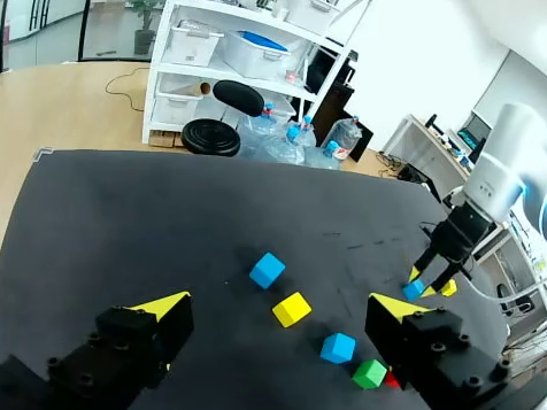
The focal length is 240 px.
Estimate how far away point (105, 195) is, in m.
0.281
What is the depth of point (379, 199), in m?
0.595
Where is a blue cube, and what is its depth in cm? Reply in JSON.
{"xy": [269, 267], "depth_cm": 29.2}
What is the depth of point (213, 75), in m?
1.205
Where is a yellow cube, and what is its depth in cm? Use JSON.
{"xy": [292, 309], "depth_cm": 26.6}
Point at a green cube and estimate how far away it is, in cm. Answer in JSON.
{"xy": [368, 376], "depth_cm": 23.4}
